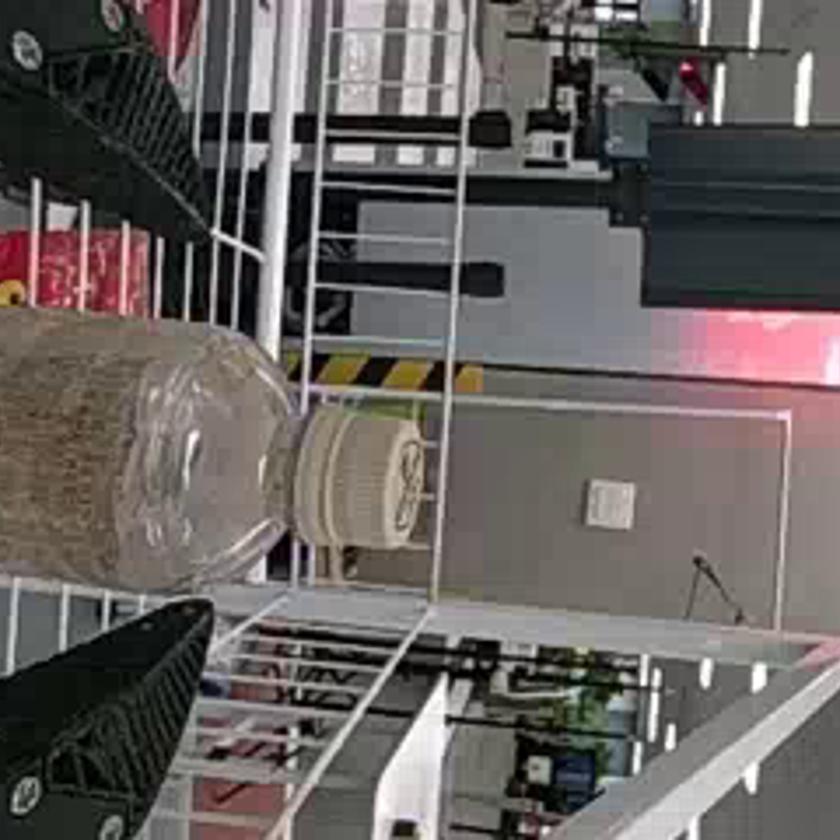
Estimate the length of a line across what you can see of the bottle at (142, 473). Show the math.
Real span ≈ 5.7 cm
Edges: (130, 590), (158, 322)
Span in pixels = sqrt((158 - 130)^2 + (590 - 322)^2) = 269 px
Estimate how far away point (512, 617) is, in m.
0.388
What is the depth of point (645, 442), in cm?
199.6
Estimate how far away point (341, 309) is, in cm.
208.5
